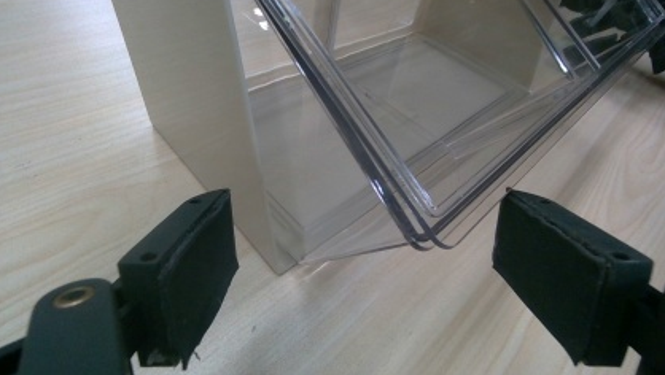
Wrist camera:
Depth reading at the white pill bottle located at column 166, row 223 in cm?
The camera can't see the white pill bottle from here.
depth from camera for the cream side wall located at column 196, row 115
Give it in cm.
13.9 centimeters or so.
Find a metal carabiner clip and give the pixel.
I can't find the metal carabiner clip in this picture.
